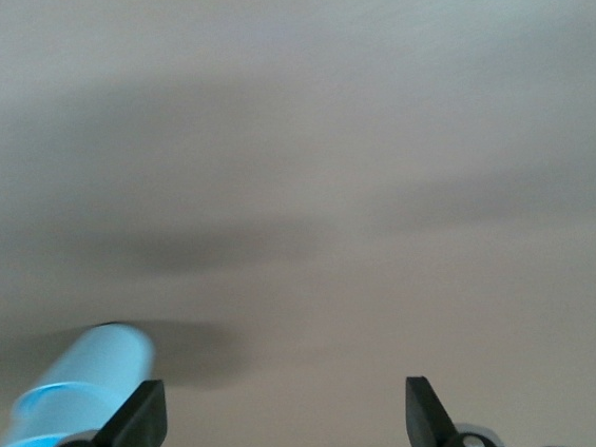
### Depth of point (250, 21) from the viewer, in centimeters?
Approx. 27.1 cm.

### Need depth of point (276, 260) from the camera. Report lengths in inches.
Approx. 13.4 in.

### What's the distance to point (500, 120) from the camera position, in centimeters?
Approx. 29.8 cm.

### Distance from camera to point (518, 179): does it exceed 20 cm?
Yes.

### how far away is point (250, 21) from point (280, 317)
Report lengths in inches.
Approx. 9.3 in.

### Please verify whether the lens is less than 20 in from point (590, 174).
Yes.

